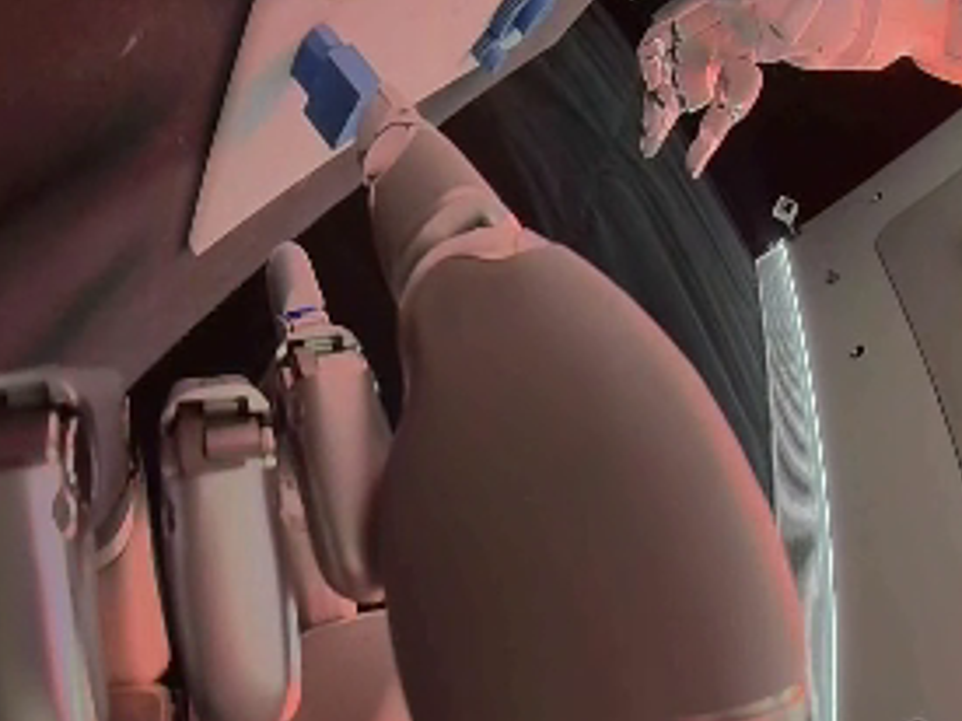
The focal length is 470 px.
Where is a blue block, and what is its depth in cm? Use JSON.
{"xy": [337, 85], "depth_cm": 12.8}
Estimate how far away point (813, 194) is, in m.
2.348
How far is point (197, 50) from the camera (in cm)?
10.2
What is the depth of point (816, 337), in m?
1.997
